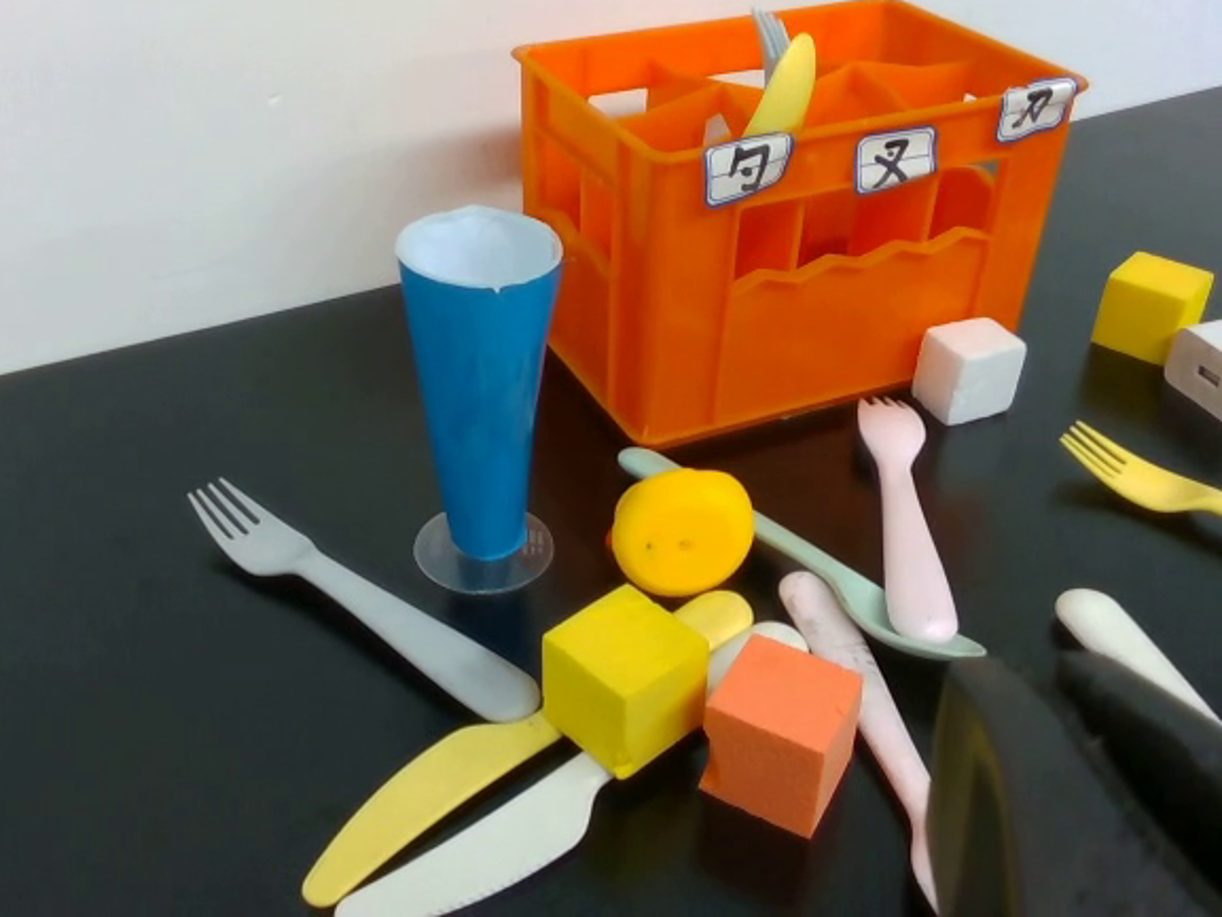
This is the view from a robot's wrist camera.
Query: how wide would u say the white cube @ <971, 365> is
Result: 4.1 cm
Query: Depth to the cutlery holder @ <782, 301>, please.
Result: 51.9 cm
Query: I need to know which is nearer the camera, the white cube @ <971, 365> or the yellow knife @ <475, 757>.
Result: the yellow knife
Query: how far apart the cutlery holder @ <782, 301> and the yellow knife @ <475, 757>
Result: 23.2 cm
